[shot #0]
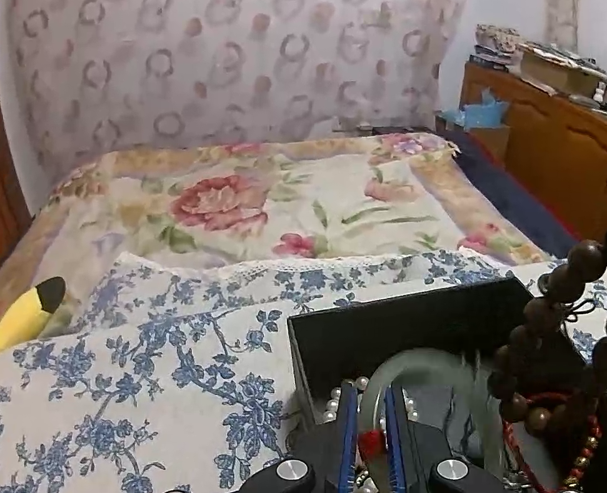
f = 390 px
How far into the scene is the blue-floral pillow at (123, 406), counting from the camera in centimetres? 19.6
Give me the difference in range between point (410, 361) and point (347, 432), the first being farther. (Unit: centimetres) 4.6
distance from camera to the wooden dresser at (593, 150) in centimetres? 116.2
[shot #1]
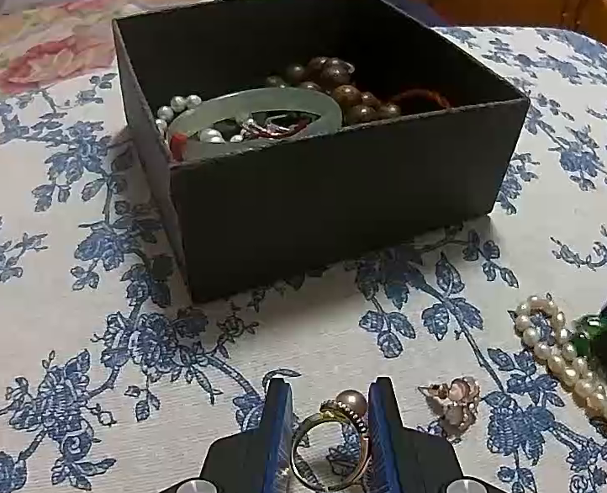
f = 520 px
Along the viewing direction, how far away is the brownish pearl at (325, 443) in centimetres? 13.7
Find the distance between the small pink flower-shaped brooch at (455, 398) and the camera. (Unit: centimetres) 13.8
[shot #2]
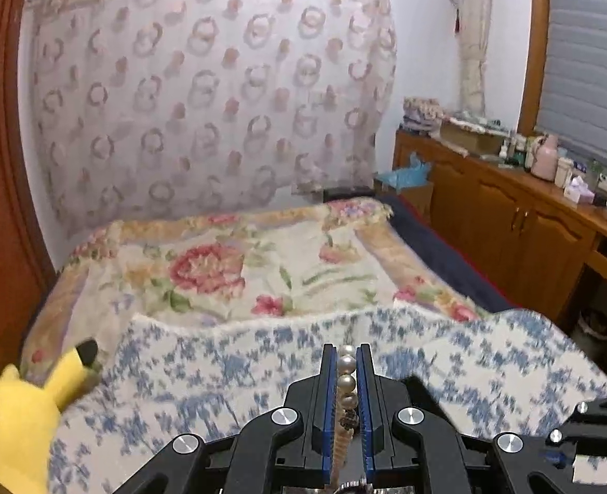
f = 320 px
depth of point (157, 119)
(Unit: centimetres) 162.5
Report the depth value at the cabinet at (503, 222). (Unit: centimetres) 134.8
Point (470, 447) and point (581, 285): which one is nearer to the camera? point (470, 447)
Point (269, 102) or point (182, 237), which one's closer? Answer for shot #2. point (182, 237)
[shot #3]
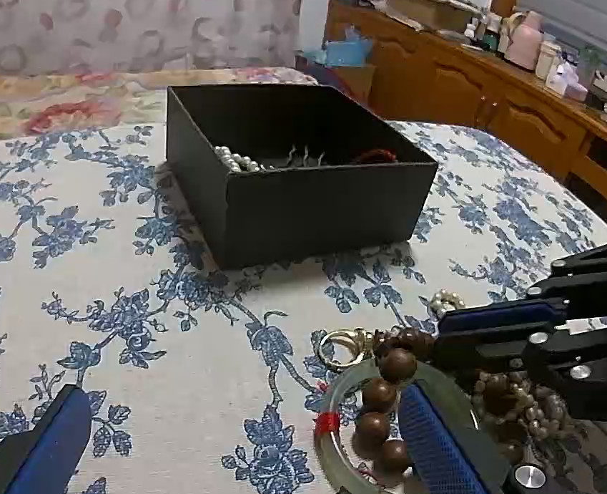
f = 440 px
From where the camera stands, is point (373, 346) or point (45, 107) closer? point (373, 346)
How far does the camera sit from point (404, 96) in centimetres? 181.5
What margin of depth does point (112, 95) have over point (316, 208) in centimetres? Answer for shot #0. 70.2
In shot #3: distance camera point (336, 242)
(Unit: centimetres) 24.7
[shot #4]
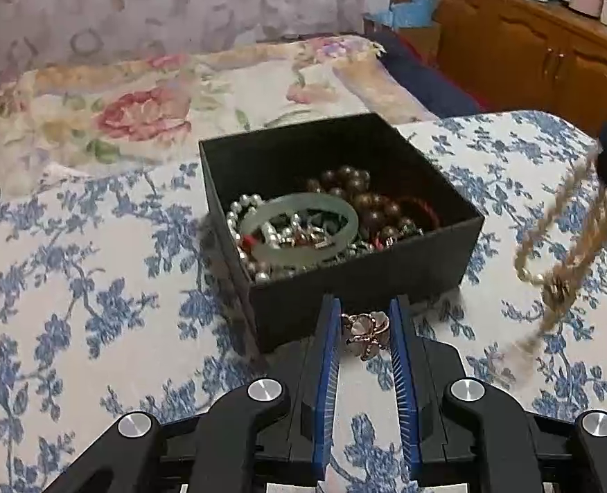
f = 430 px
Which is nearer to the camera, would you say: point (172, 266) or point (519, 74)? point (172, 266)
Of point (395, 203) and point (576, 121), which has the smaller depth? point (395, 203)
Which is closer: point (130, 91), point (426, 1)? point (130, 91)
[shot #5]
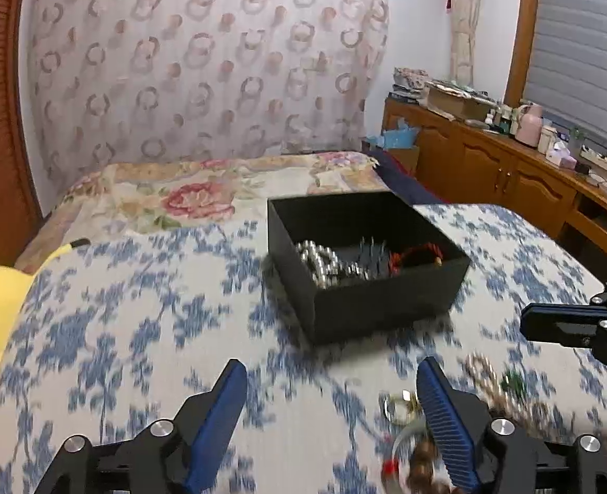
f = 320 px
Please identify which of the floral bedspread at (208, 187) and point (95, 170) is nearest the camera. floral bedspread at (208, 187)
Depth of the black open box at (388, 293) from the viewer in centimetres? 20.8
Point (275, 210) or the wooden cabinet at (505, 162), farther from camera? wooden cabinet at (505, 162)
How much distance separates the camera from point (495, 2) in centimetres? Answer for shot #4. 138.3
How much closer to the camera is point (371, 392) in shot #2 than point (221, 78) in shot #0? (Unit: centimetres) 165.7
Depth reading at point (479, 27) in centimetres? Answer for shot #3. 170.0
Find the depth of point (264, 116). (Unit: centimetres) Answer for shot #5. 197.5
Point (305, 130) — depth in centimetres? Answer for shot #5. 210.2
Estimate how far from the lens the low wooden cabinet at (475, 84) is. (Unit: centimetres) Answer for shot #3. 149.1
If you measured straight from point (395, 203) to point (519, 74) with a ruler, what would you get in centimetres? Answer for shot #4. 149.4
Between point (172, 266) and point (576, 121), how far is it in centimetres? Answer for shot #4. 147.4
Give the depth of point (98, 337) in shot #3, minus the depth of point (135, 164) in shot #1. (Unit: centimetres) -5.0
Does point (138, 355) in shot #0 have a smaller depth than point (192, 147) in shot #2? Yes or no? yes
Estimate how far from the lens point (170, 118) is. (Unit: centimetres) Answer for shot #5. 177.2
